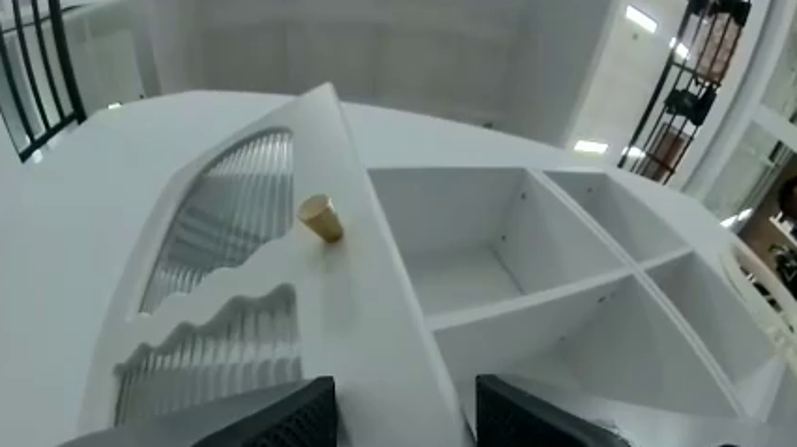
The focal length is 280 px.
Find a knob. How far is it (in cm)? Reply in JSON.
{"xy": [320, 219], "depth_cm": 12.5}
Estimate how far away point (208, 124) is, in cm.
115.6
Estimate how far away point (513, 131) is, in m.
4.590
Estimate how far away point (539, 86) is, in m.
3.937
